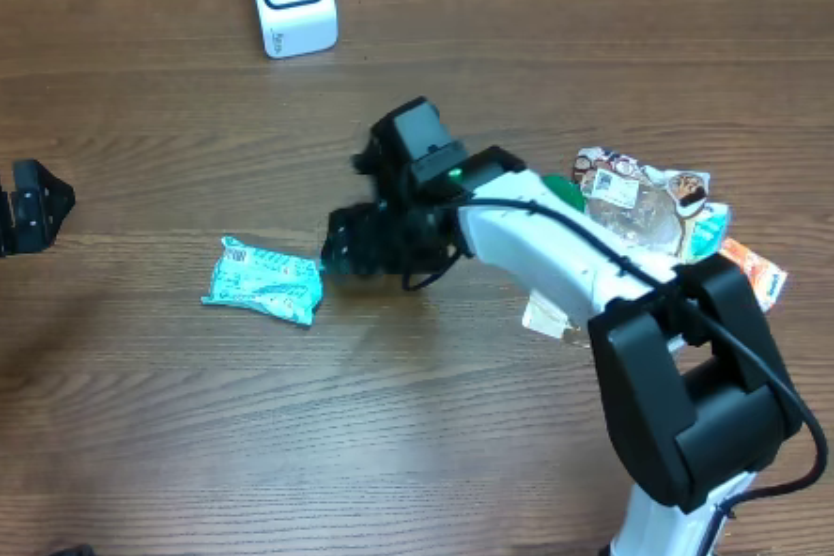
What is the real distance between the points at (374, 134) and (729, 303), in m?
0.355
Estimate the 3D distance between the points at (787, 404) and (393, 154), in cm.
36.9
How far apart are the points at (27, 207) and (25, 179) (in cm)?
2.2
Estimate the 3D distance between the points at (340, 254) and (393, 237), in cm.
5.7
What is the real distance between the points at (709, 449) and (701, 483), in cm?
2.0
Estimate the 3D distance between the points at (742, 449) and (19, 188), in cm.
51.1
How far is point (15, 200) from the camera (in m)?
0.631
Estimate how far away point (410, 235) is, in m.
0.780
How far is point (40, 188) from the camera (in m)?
0.633
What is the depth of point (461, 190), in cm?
64.4
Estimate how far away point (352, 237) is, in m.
0.831
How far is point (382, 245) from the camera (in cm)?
81.3
